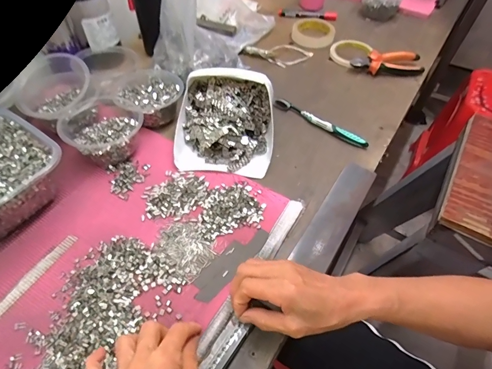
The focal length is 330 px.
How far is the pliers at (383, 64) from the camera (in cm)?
69.7
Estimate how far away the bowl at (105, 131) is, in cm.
52.1
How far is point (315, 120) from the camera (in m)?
0.59
